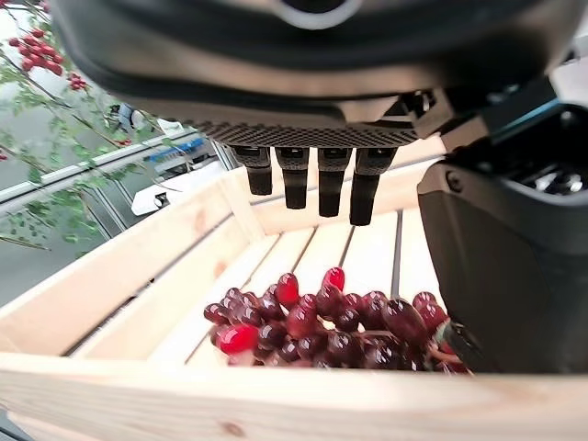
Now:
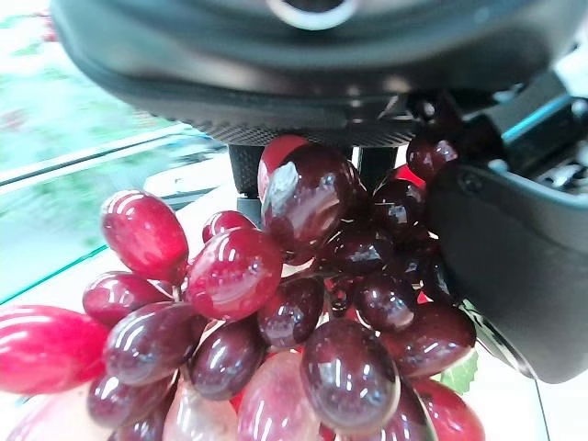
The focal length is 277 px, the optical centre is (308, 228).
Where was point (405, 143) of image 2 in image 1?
on the gripper
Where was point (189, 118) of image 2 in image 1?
on the gripper
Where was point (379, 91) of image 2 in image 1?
on the gripper
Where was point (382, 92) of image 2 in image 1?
on the gripper
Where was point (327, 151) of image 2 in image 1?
on the gripper
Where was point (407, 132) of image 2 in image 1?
on the gripper
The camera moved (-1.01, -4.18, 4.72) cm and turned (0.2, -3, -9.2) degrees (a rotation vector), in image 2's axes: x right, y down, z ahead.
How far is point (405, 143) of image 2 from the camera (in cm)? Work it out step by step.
Same point in image 1: it moves with the camera, so can't triangulate
Depth by eye ≈ 7.6 cm
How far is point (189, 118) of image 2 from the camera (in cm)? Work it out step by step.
Same point in image 1: it moves with the camera, so can't triangulate
Depth by eye ≈ 6.3 cm
